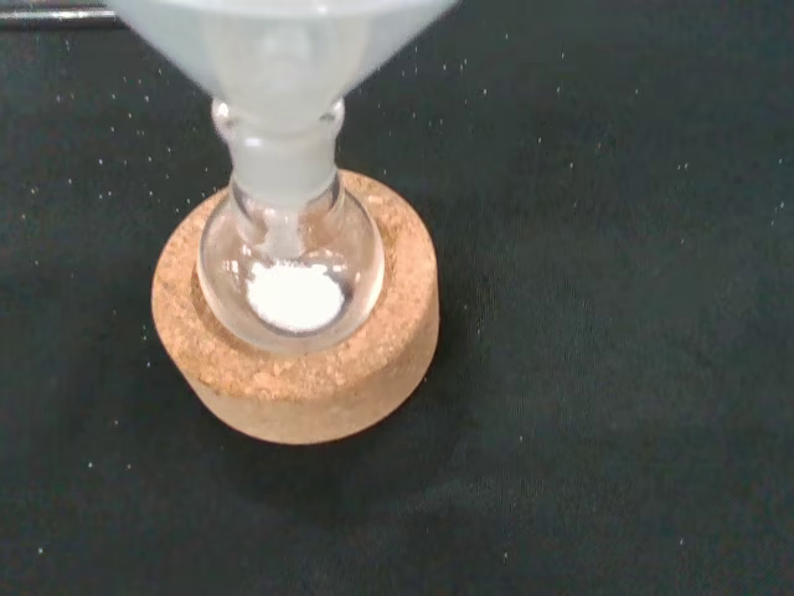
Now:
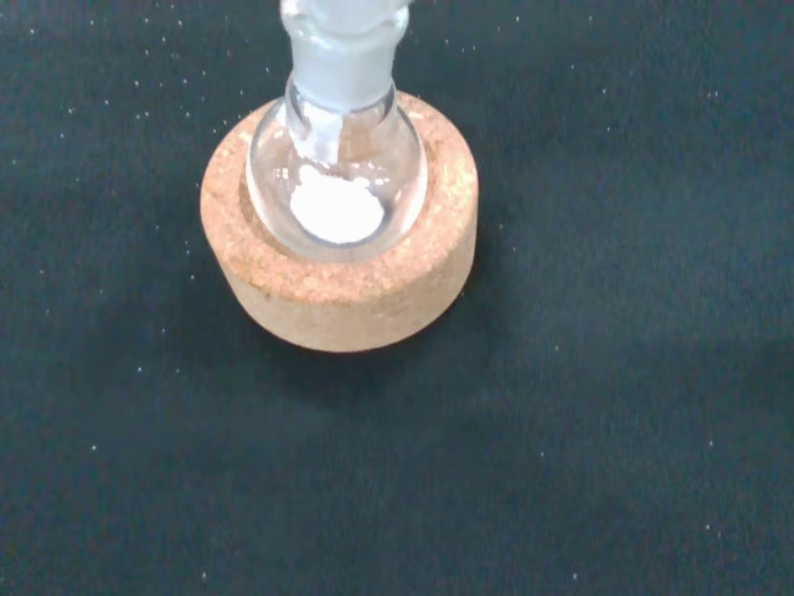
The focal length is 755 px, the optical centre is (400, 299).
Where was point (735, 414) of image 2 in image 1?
[706, 509]
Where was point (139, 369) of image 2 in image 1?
[90, 464]
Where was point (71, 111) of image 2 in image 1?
[33, 191]
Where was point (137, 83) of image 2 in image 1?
[101, 161]
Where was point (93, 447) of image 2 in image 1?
[40, 550]
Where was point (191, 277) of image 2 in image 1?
[147, 364]
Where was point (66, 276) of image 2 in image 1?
[20, 364]
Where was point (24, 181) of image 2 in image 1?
out of view
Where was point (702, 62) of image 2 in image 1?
[673, 134]
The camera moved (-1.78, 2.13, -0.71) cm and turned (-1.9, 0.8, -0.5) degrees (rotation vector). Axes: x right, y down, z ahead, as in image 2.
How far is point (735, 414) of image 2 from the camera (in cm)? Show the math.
In image 1: (706, 509)
Lens distortion: small
With the camera's turn undone = (706, 509) rotated by (1.9, -0.8, 0.5) degrees = (690, 484)
Parallax in y = 484 − 414 = 70 px
Pixels from centre = 484 − 299 = 185 px
Depth = (focal length × move down − pixels from centre × move ahead) ÷ parallax = (755 × 2.13 − 185 × (-0.71)) ÷ 70 = (1608.15 − (-131.35)) ÷ 70 = 1739.5 ÷ 70 = 24.9 cm
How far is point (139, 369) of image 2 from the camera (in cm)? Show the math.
In image 1: (90, 464)
Lens distortion: small
With the camera's turn undone = (90, 464) rotated by (1.9, -0.8, 0.5) degrees = (78, 436)
Parallax in y = 436 − 369 = 67 px
Pixels from centre = 436 − 299 = 137 px
Depth = (focal length × move down − pixels from centre × move ahead) ÷ parallax = (755 × 2.13 − 137 × (-0.71)) ÷ 67 = (1608.15 − (-97.27)) ÷ 67 = 1705.42 ÷ 67 = 25.5 cm
